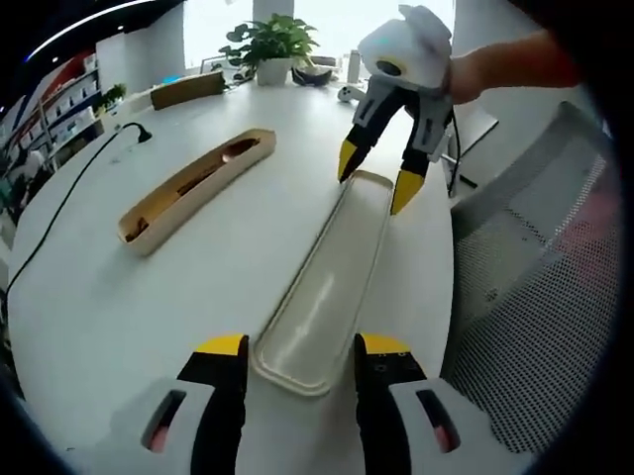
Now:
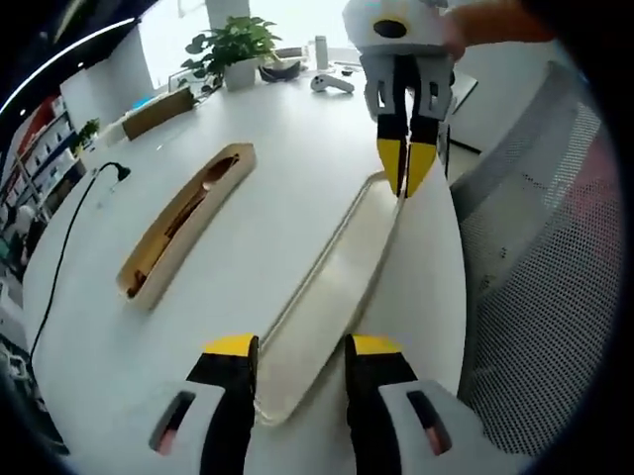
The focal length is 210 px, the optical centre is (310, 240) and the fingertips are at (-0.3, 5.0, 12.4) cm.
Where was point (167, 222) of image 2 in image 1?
[181, 182]
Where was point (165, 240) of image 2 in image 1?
[176, 197]
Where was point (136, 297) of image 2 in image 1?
[133, 242]
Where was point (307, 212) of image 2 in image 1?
[314, 198]
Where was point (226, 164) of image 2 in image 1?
[247, 144]
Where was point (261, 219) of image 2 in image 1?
[270, 196]
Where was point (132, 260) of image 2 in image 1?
[139, 208]
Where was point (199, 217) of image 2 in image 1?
[213, 183]
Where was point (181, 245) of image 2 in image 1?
[190, 204]
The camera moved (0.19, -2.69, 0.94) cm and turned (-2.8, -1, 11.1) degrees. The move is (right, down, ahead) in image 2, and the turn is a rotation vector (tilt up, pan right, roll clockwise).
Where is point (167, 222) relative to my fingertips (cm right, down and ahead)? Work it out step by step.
Same point in image 1: (181, 182)
Lens distortion: too large to triangulate
Estimated depth ≈ 19.0 cm
Right of the camera ≈ -15.6 cm
Down from the camera ≈ -2.0 cm
From the fingertips = (right, down, depth) − fingertips = (-15.6, -2.0, 19.0) − (-0.3, 5.0, 12.4) = (-15.3, -7.0, 6.6) cm
Is that point where the fingertips would close? no
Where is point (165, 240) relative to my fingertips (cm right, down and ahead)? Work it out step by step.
Same point in image 1: (176, 197)
Lens distortion: too large to triangulate
Estimated depth ≈ 17.3 cm
Right of the camera ≈ -14.3 cm
Down from the camera ≈ 0.1 cm
From the fingertips = (right, down, depth) − fingertips = (-14.3, 0.1, 17.3) − (-0.3, 5.0, 12.4) = (-14.0, -4.9, 4.9) cm
Is that point where the fingertips would close? no
